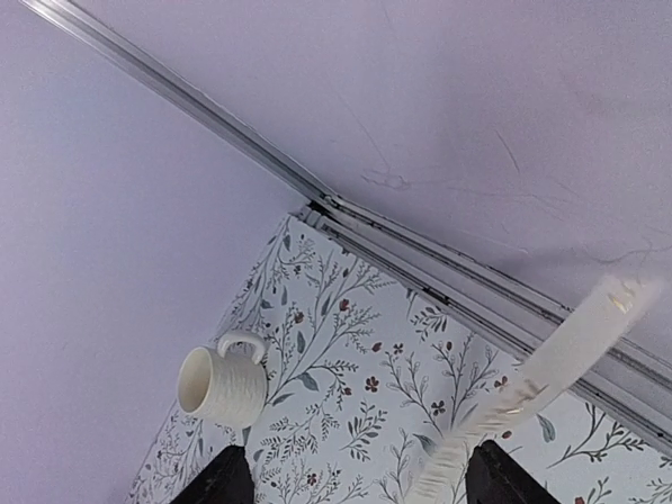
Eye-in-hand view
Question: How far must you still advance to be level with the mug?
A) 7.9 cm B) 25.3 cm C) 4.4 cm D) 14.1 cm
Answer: B

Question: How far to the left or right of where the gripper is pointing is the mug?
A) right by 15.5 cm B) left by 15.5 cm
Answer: B

